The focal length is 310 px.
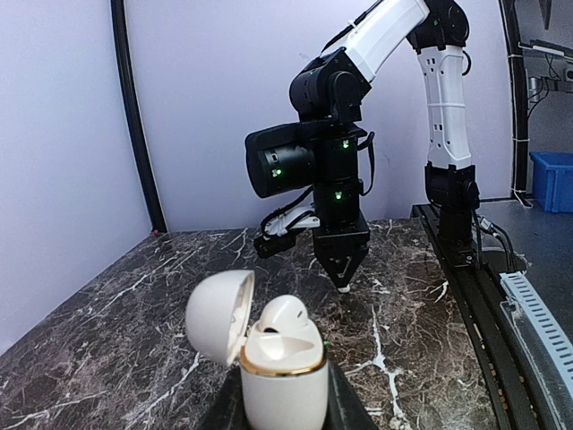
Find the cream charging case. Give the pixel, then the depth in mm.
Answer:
[282,381], 60 mm

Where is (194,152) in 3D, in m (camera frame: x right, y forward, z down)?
(-0.231, 0.807, -0.173)

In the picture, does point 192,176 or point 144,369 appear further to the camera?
point 192,176

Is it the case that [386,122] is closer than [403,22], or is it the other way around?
[403,22]

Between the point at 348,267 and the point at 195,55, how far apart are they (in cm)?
65.9

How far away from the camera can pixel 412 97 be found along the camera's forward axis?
2.053ft

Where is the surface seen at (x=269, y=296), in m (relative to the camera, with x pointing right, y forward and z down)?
(-0.015, 0.461, 0.122)

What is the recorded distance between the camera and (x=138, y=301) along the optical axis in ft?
1.61

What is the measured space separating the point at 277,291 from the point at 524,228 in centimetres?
50.5

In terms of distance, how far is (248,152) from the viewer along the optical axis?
0.32 m

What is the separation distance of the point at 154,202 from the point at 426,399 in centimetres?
85.2

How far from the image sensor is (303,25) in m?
0.62

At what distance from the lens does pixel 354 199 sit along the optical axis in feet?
1.15

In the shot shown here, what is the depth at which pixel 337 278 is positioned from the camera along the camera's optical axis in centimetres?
39.4

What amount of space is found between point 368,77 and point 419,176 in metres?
0.45

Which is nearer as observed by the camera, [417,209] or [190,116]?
[417,209]

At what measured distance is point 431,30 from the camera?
1.169 ft

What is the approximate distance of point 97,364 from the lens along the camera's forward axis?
1.116 feet

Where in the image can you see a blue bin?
(551,179)
